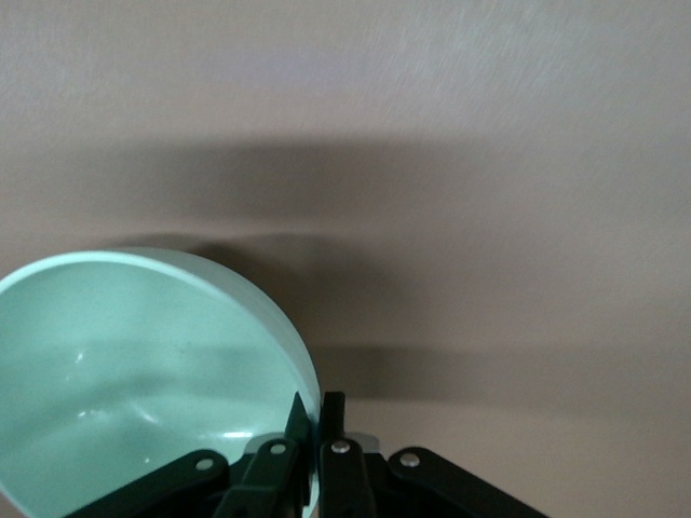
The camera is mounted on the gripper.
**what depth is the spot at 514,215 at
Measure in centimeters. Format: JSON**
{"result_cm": 15.9}

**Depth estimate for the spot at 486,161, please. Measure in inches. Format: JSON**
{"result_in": 6.0}

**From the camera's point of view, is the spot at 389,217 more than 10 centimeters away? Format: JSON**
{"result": true}

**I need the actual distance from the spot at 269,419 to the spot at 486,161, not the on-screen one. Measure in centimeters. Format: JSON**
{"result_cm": 14.6}

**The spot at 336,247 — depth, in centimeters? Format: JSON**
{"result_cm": 17.0}

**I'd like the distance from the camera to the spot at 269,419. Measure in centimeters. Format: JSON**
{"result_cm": 19.3}

